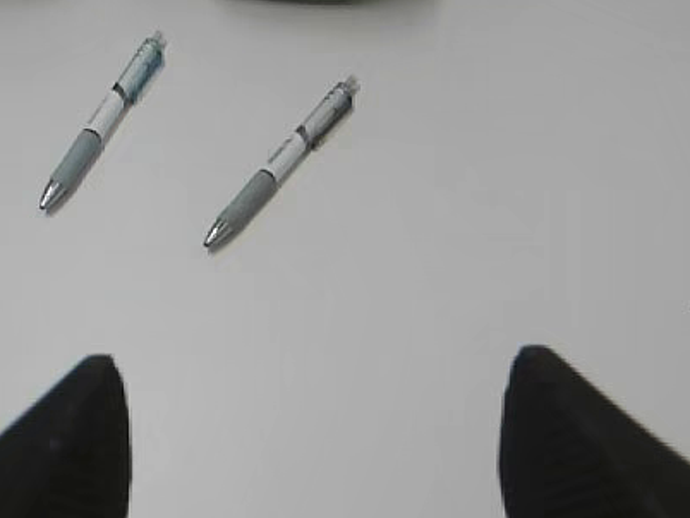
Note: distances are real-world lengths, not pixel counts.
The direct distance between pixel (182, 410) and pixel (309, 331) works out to 6.9 cm.
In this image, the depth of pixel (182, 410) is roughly 37.2 cm.
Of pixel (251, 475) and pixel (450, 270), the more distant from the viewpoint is pixel (450, 270).
